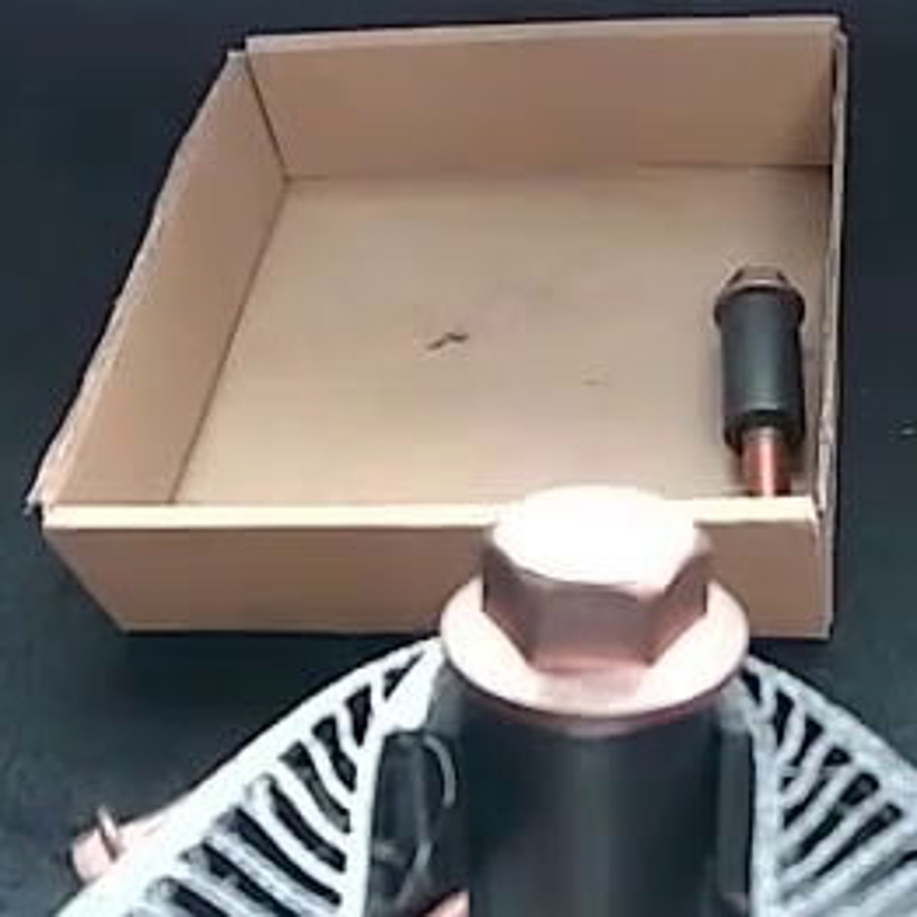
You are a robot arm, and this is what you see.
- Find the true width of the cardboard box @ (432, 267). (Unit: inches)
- 6.5 inches
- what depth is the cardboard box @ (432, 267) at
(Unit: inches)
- 16.0 inches
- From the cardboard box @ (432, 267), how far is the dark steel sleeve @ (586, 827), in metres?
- 0.300 metres
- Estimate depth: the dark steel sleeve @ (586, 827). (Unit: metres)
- 0.118 metres
